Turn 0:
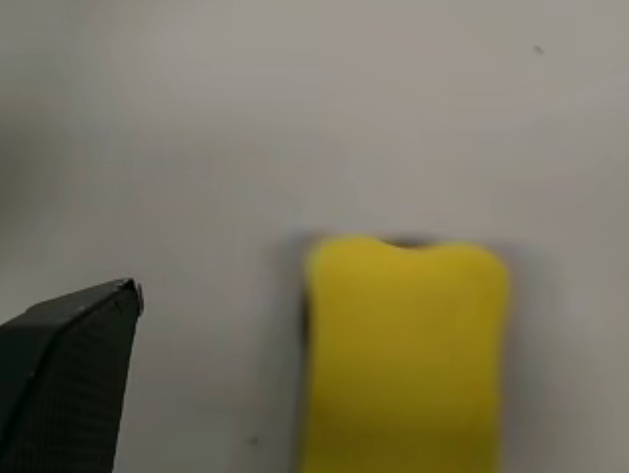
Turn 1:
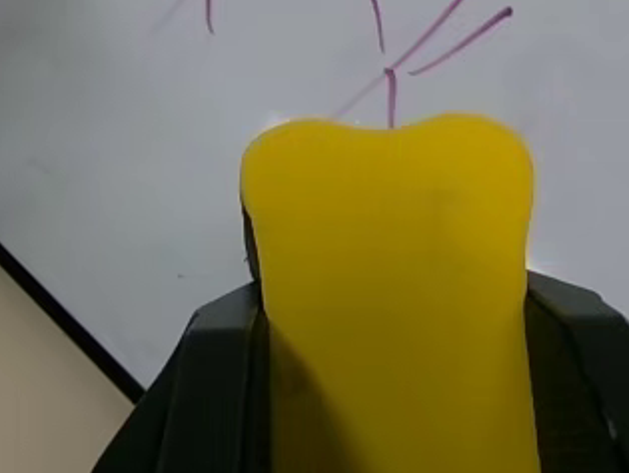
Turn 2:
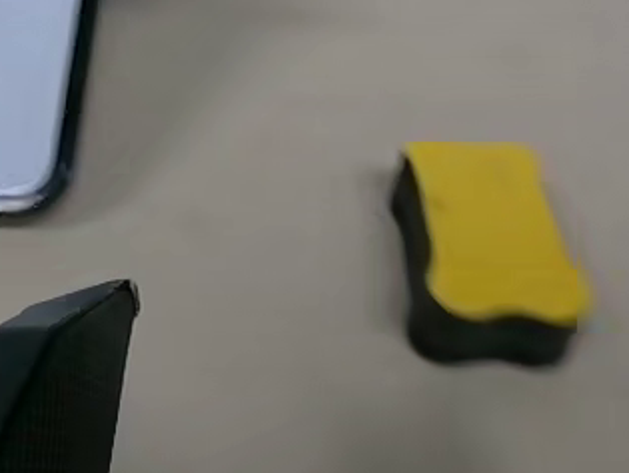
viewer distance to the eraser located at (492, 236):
19 cm
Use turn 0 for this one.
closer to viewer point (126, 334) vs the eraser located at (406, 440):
Point (126, 334)
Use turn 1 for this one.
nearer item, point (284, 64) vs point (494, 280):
Point (494, 280)
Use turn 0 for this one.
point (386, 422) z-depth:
14 cm
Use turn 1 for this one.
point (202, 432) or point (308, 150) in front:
Point (202, 432)
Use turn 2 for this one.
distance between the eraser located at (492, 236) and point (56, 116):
11 cm
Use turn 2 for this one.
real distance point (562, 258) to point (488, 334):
3 cm
